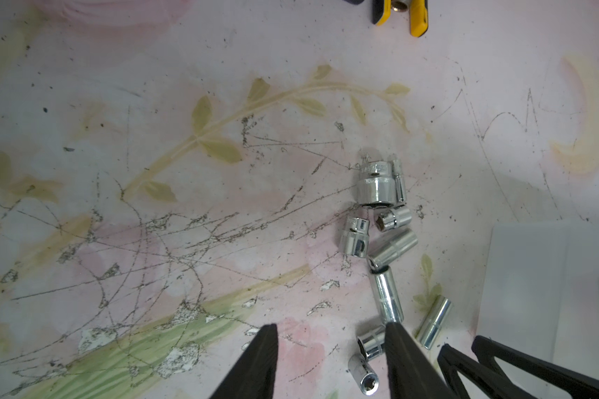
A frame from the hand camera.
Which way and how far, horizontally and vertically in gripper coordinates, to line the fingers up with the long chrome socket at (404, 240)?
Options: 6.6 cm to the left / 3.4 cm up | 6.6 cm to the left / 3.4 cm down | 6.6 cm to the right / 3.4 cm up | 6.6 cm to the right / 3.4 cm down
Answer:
6.6 cm to the right / 3.4 cm down
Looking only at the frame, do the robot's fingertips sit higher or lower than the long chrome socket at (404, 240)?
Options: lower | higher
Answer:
lower
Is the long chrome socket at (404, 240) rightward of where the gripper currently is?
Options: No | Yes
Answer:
Yes
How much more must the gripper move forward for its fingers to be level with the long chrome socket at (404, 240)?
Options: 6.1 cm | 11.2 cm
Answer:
11.2 cm
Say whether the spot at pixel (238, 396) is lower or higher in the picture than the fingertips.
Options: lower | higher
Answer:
lower
